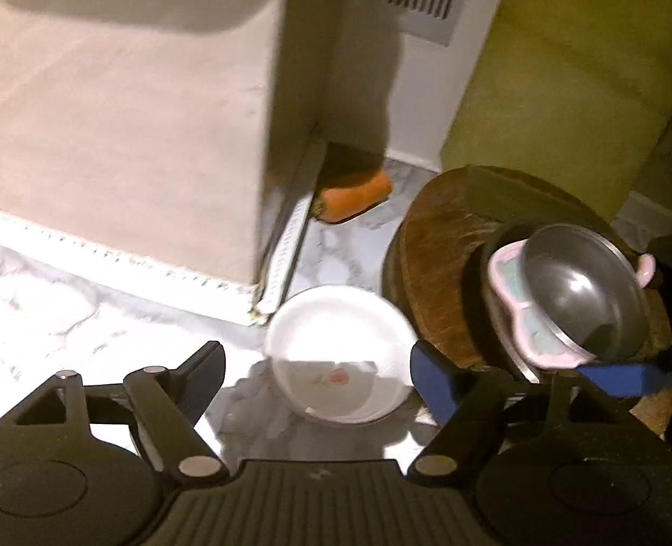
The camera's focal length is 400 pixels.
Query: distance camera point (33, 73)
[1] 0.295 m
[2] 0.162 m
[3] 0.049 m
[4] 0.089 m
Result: 2
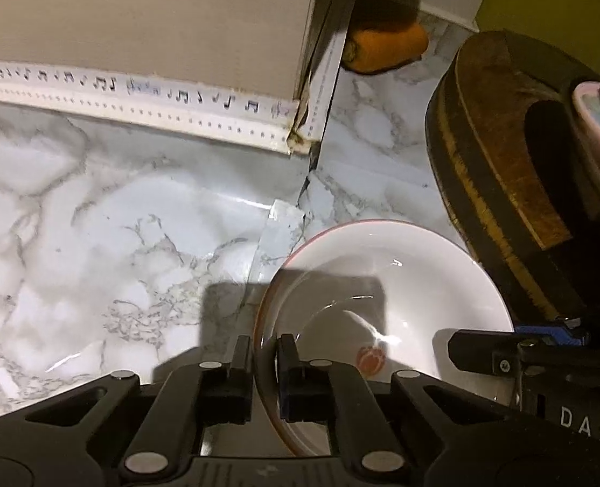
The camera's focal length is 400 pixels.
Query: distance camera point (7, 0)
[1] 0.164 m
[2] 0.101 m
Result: 1
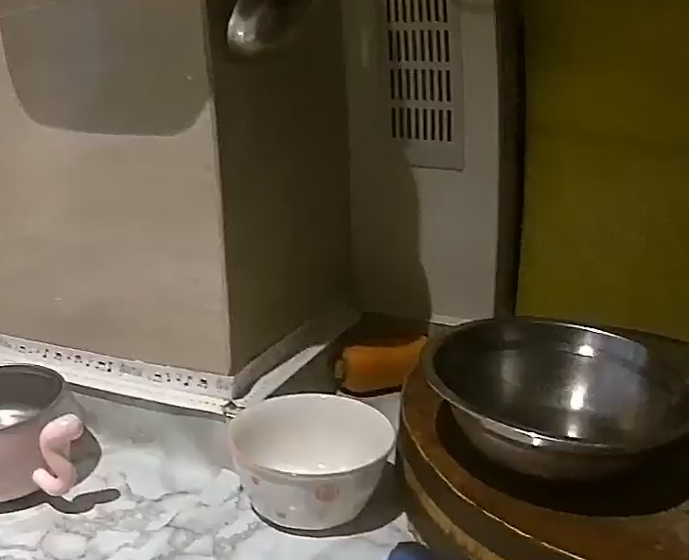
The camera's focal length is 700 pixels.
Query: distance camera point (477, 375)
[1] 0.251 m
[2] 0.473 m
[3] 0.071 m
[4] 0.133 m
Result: 2
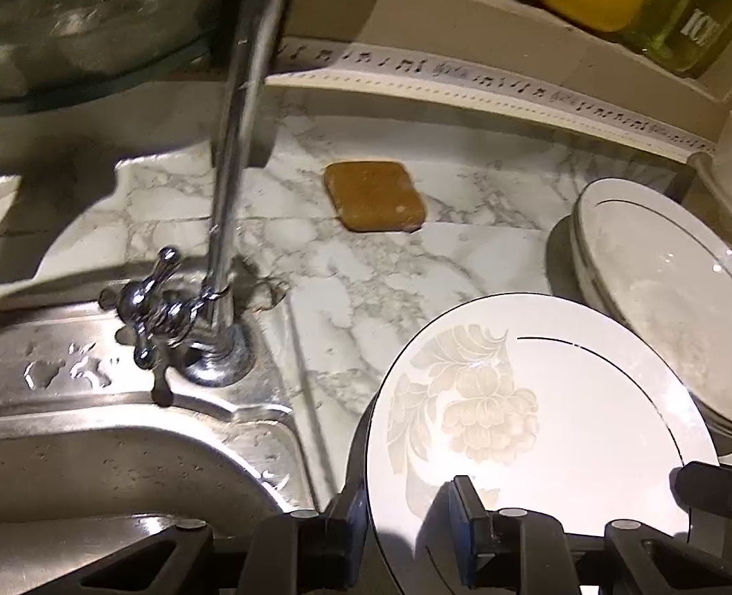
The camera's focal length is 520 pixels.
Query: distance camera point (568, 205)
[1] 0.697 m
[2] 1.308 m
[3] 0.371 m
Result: 3
